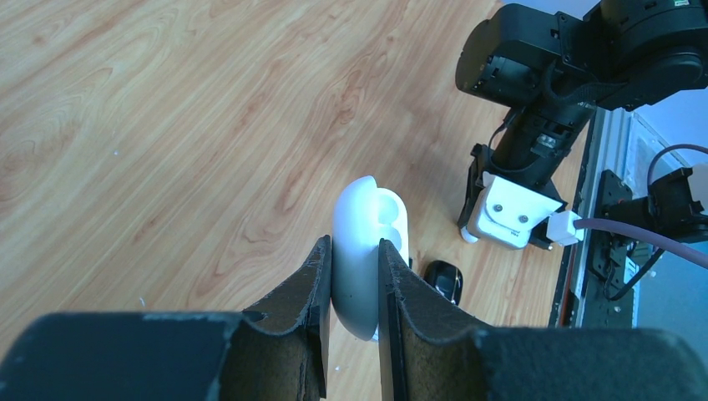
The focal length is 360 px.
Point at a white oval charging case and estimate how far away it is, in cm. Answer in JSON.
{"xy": [370, 219], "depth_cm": 13.7}
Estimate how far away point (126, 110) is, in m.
0.314
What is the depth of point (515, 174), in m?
0.325
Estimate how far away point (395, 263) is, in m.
0.114
